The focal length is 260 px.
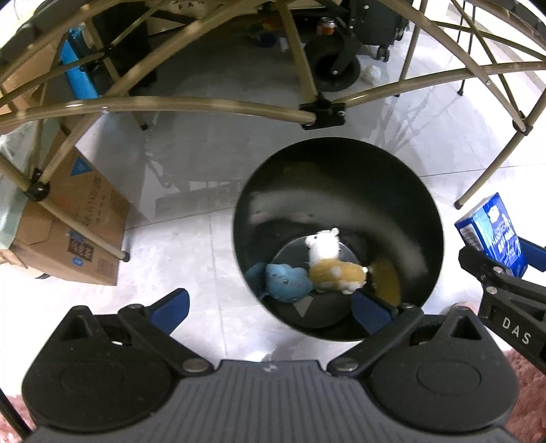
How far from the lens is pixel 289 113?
0.746ft

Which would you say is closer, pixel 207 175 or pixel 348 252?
pixel 348 252

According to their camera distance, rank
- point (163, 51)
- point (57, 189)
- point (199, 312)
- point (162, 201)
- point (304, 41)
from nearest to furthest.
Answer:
point (163, 51) < point (57, 189) < point (199, 312) < point (162, 201) < point (304, 41)

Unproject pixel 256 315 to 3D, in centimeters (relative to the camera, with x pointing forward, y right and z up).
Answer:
(46.2, -2.9, -16.5)

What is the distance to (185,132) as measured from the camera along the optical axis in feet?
2.153

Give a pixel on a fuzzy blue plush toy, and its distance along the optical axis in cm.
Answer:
(288, 283), 43.0 cm

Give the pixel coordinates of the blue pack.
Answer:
(498, 232)

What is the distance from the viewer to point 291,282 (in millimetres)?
431

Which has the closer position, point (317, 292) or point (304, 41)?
point (317, 292)

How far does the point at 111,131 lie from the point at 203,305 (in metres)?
0.675

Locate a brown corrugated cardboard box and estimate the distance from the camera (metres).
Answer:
[73,235], 0.362 metres

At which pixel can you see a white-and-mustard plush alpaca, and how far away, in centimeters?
(333,264), 43.2 centimeters

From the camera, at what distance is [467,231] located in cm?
14.9

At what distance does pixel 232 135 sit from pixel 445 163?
0.594m

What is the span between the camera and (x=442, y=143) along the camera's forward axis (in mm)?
601

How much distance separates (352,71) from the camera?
0.614 metres

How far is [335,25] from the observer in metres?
0.602

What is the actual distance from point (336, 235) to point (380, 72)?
61.9 cm

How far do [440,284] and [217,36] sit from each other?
1.248 metres

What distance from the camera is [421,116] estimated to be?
0.646 m

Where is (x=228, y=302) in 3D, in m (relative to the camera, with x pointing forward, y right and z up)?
(0.474, -0.082, -0.143)
